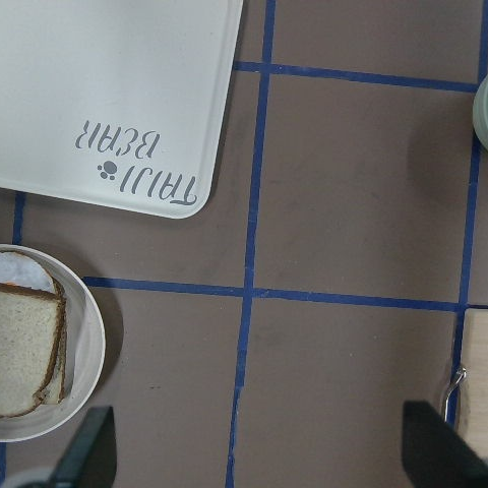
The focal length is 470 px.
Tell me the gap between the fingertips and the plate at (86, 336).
Roughly 37.0 cm.
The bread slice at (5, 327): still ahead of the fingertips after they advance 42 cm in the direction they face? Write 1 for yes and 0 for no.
0
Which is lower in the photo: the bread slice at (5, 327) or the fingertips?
In the photo, the fingertips appear lower than the bread slice at (5, 327).
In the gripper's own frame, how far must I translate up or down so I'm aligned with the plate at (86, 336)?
In the tool frame, the vertical correction needed to align with the plate at (86, 336) is 7.6 cm down.
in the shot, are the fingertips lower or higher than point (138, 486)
In the shot, the fingertips appear higher than point (138, 486).
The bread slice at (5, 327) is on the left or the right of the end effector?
Left, I think.
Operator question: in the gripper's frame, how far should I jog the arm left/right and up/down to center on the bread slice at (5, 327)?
It's 22.0 cm to the left and 5.5 cm down in the gripper's frame.
